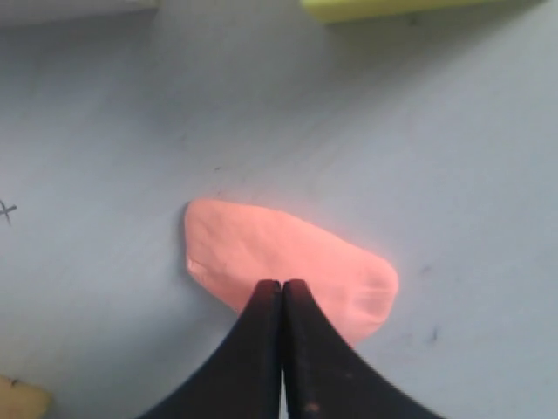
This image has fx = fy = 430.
Sweeping upward from the bottom border of the picture, would the yellow block at (328, 15) be reached after the clay? Format: JSON
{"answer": "yes"}
Seen by the camera, which item is not farther right, the clay or the yellow block at (328, 15)? Format: JSON
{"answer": "the clay"}
With y measured downward from the top of the image, whose center has the higher y number, the yellow block at (328, 15) or the clay? Format: JSON
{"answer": "the clay"}
If the yellow block at (328, 15) is towed to the left on screen, is it being pulled toward the clay? Format: JSON
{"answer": "yes"}
